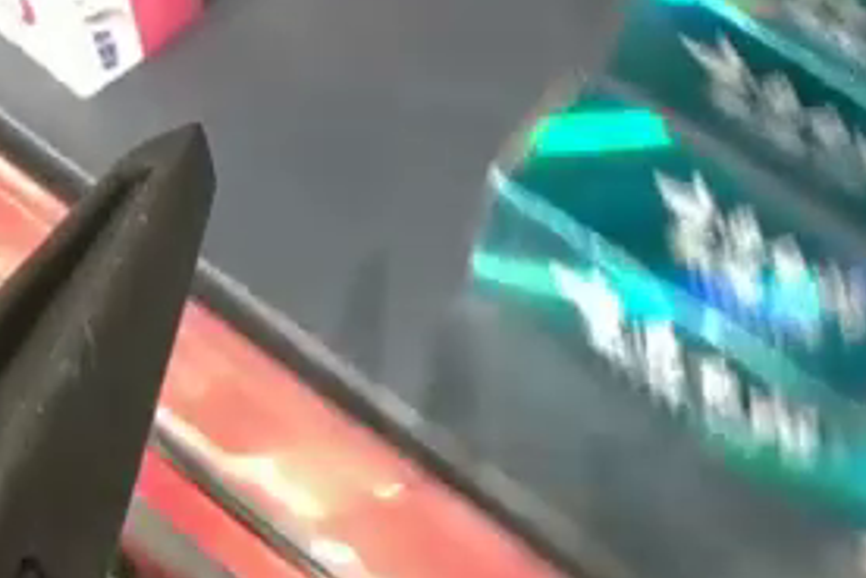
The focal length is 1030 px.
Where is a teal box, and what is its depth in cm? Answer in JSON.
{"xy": [776, 331], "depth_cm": 23.4}
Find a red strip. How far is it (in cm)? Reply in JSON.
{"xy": [447, 573], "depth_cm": 25.5}
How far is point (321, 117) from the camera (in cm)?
29.9
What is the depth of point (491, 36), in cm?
32.4
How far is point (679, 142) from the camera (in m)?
0.255
